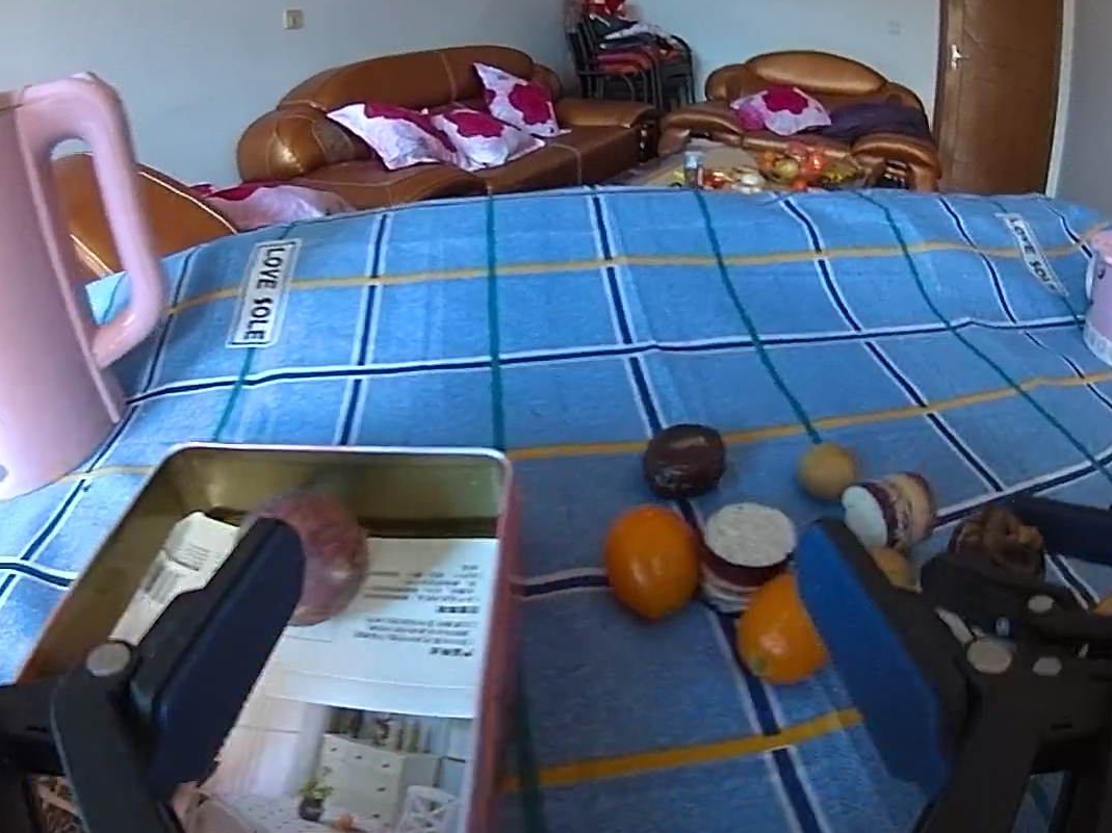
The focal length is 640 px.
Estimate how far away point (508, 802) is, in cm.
15.1
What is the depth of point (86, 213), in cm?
90.1
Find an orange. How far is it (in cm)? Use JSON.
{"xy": [648, 540], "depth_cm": 21.0}
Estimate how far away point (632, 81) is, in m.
3.696
